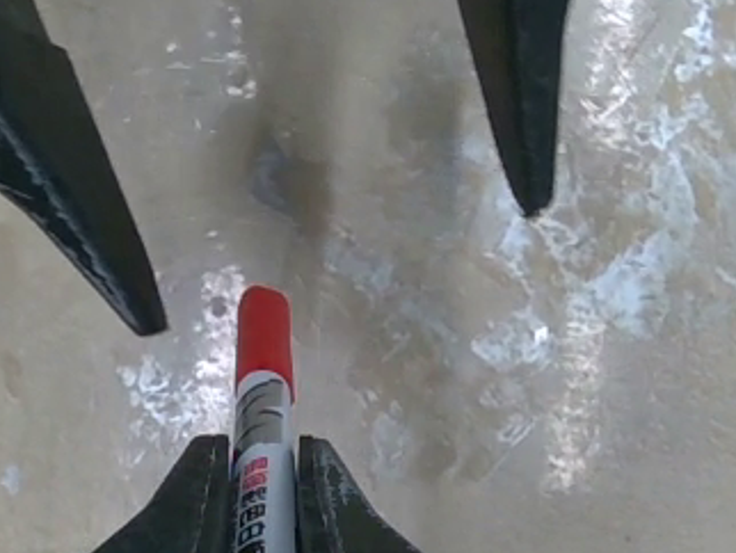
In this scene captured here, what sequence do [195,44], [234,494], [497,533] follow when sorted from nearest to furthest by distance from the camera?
1. [234,494]
2. [497,533]
3. [195,44]

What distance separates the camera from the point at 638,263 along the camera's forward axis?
0.801 feet

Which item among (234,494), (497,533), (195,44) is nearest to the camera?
(234,494)

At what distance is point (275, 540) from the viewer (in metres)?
0.12

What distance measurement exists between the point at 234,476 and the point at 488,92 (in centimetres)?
8.6

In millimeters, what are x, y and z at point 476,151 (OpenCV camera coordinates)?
(29, -33, 251)

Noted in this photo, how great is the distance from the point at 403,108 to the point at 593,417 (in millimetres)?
97

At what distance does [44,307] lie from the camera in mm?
258

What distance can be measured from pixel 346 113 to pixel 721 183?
3.93 inches

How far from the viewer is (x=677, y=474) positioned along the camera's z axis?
238 mm

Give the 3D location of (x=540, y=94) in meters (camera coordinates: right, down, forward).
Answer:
(0.029, -0.031, 0.159)

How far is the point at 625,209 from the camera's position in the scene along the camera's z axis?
0.807 feet

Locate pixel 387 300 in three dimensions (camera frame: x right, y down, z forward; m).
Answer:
(0.005, 0.007, 0.249)

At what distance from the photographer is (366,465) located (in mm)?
245

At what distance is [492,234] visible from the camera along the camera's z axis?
24.8 centimetres

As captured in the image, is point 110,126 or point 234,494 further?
point 110,126

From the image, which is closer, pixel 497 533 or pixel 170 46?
pixel 497 533

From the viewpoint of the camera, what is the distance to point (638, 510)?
0.24 m

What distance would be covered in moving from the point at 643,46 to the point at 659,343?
0.256 ft

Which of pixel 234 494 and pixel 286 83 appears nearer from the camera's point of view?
pixel 234 494

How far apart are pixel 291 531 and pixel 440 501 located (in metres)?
0.13

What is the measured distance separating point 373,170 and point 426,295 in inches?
1.48

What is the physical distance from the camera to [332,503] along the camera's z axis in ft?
0.36
